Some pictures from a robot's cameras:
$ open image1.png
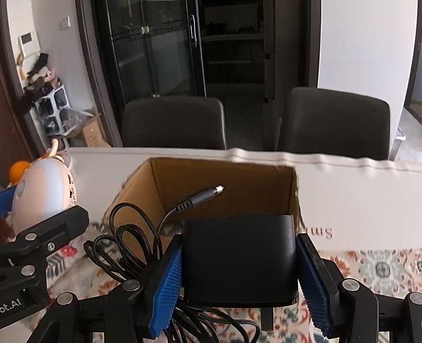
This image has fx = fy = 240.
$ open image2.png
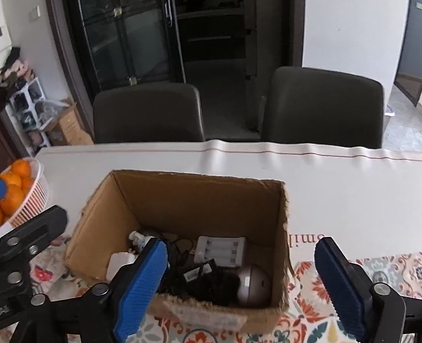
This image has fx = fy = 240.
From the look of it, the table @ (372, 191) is 0.41m from the camera.
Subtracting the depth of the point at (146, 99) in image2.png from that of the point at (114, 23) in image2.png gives 0.60m.
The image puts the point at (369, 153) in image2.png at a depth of 0.49m.
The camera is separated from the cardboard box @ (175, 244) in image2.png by 0.36m.
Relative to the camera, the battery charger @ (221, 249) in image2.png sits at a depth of 0.34m.
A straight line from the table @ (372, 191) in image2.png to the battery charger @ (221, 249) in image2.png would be 0.33m long.
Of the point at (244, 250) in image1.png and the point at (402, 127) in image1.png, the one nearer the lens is the point at (244, 250) in image1.png.
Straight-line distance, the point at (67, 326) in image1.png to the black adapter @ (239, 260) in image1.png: 0.07m.
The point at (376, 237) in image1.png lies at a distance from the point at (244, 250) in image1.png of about 0.40m.
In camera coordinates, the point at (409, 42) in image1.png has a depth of 0.86m.
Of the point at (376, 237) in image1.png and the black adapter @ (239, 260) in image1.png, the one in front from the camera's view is the black adapter @ (239, 260) in image1.png.
